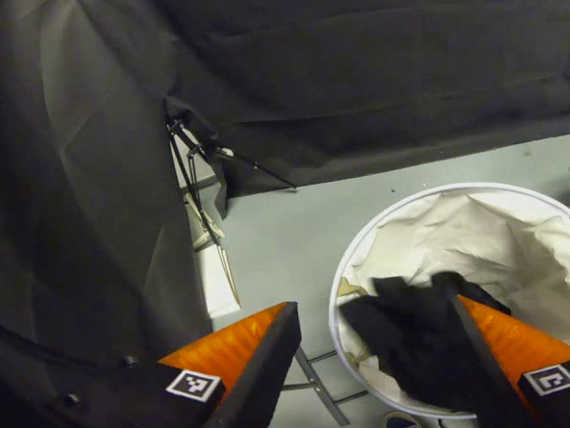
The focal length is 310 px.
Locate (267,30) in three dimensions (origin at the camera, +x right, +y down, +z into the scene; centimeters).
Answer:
(-7.2, -49.7, 63.0)

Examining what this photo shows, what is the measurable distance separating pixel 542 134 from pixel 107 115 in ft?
4.700

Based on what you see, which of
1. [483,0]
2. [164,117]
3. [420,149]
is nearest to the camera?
[483,0]

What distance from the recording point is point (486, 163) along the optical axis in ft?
2.911

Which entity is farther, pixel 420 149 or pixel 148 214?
pixel 420 149

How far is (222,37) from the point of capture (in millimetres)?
655

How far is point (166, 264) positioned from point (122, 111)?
1.558ft

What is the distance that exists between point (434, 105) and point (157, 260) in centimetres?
96.5

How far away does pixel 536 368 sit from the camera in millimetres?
69

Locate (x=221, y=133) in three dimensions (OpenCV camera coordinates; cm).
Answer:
(-20.7, -27.3, 91.6)

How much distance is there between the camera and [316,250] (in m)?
0.958

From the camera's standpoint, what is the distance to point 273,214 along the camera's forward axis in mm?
1098

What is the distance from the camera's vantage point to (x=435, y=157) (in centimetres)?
96.0

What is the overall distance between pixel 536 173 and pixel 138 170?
49.22 inches

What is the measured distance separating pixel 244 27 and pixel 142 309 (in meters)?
0.819

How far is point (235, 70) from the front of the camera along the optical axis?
738 mm

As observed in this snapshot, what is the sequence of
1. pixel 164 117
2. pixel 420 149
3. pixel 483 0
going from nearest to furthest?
pixel 483 0, pixel 164 117, pixel 420 149

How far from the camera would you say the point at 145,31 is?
0.620m

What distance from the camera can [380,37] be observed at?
24.54 inches

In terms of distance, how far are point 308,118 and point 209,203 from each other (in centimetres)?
55.9

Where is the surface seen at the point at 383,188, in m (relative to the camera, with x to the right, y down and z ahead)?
(0.330, -0.093, 0.997)

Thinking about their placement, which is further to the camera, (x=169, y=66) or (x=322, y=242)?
(x=322, y=242)

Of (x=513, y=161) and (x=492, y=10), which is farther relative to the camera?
(x=513, y=161)
